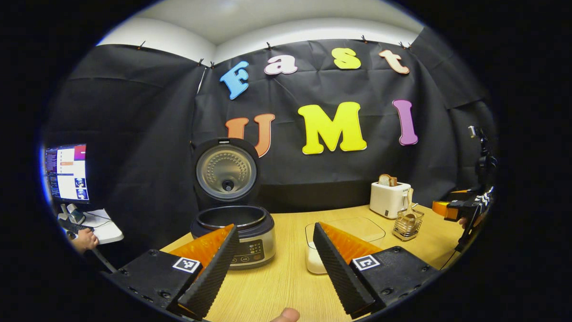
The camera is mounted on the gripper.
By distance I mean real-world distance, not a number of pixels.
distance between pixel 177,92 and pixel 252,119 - 25.4 inches.
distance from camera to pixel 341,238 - 4.1 inches.
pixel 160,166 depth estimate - 27.0 inches.
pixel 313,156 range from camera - 29.0 inches.
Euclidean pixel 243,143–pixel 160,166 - 27.1 inches.
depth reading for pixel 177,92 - 29.9 inches.
